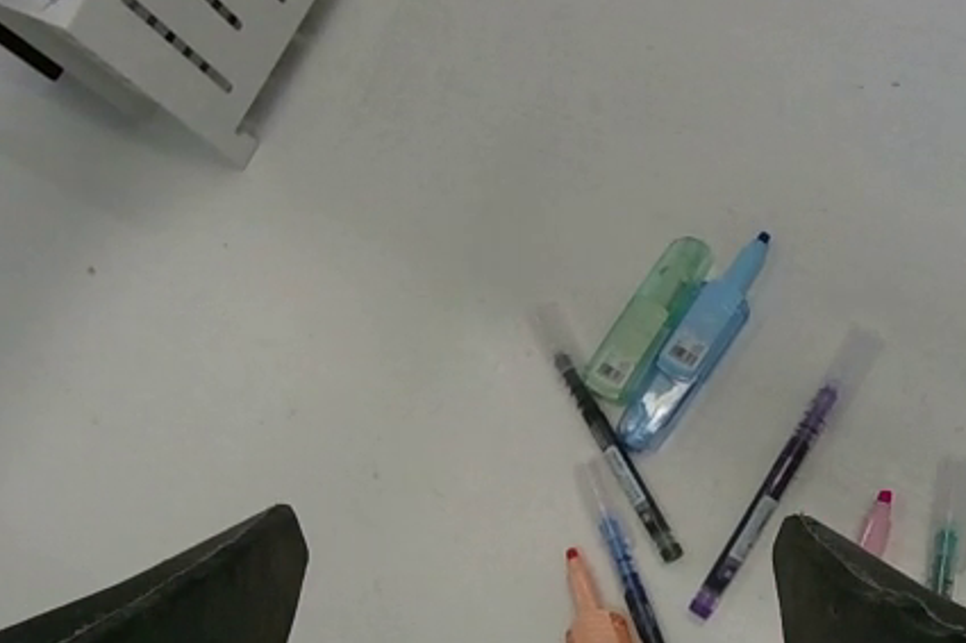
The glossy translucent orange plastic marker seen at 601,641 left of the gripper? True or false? False.
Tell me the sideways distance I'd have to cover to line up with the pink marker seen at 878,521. Right: 12.8 centimetres.
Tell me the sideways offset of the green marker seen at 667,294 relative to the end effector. Right: 4.8 centimetres.
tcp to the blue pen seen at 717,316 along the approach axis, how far Around 21.2 centimetres.
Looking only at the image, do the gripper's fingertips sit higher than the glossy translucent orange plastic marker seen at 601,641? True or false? True.
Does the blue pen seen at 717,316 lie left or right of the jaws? Right.
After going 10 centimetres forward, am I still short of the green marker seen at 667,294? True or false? True.
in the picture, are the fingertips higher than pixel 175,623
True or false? True.
